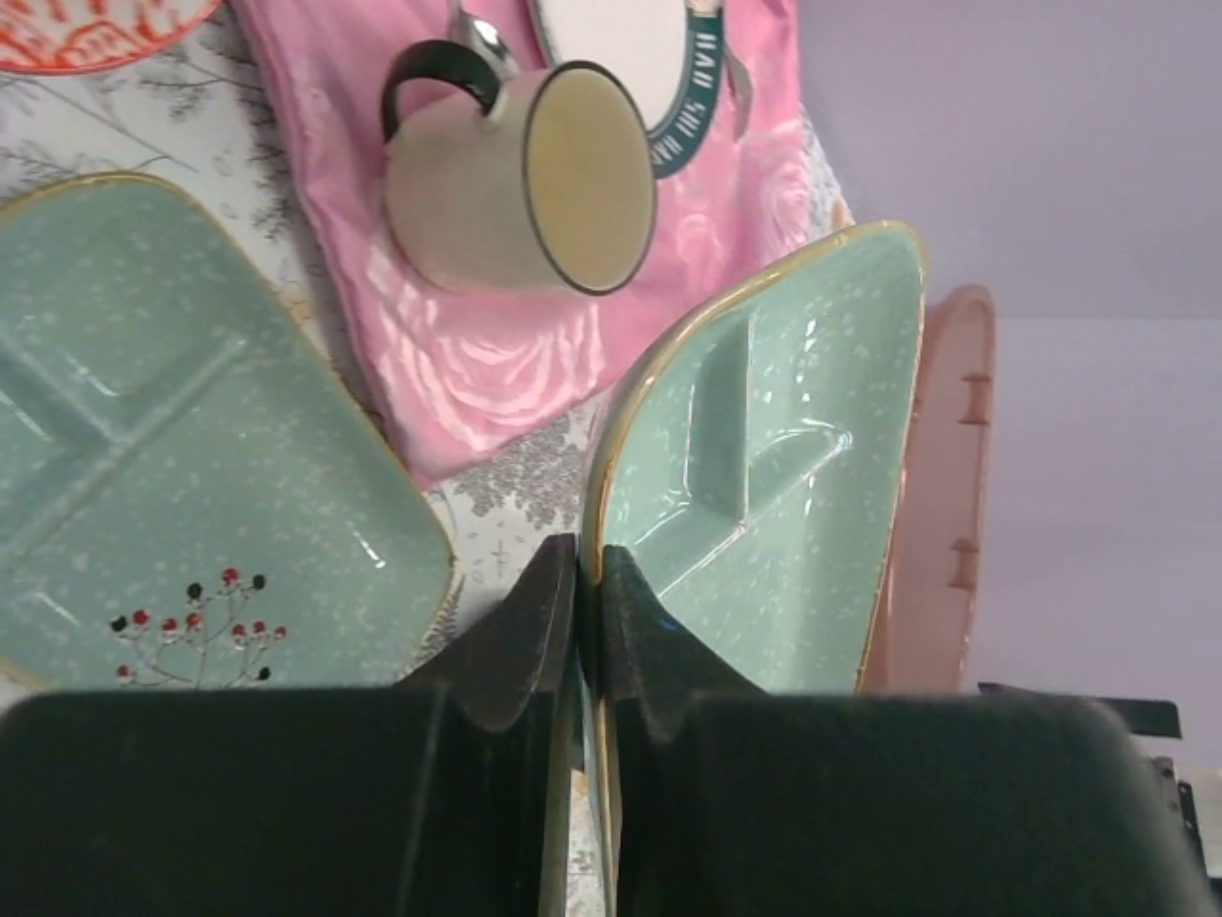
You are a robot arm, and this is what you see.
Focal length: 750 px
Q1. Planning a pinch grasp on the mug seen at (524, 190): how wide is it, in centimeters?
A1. approximately 7.9 centimeters

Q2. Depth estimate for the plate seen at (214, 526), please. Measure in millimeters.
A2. approximately 257 millimeters

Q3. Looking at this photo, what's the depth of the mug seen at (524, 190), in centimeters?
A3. approximately 26.5 centimeters

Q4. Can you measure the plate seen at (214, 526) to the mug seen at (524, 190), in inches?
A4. approximately 6.3 inches

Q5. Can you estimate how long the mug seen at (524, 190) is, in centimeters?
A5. approximately 11.2 centimeters

